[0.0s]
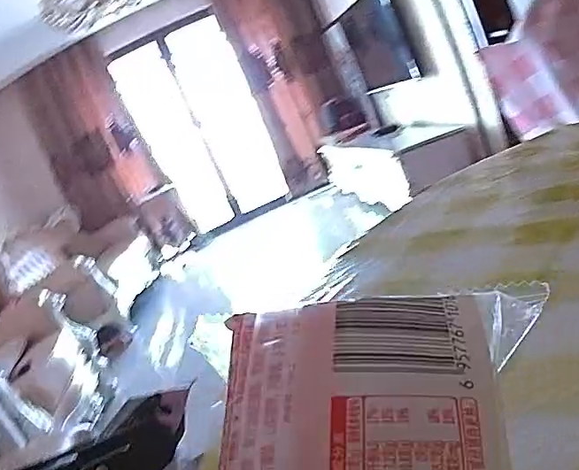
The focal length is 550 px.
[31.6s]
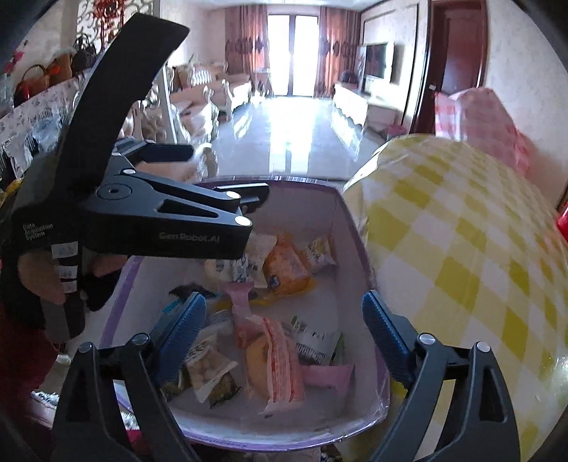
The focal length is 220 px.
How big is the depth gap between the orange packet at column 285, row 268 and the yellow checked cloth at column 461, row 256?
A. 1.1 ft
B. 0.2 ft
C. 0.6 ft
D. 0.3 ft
D
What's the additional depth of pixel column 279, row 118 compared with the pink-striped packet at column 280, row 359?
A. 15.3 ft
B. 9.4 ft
B
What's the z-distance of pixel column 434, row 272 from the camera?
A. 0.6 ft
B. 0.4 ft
A
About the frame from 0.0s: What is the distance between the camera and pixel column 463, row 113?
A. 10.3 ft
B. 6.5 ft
A
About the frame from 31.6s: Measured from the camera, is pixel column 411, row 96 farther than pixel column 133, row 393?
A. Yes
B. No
A
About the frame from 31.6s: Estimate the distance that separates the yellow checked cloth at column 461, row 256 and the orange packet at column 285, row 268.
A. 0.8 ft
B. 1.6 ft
A
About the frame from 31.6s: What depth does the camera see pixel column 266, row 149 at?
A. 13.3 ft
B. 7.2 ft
B
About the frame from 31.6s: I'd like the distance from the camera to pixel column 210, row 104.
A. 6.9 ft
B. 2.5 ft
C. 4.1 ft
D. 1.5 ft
A
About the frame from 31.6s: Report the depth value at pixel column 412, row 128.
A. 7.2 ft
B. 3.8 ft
A
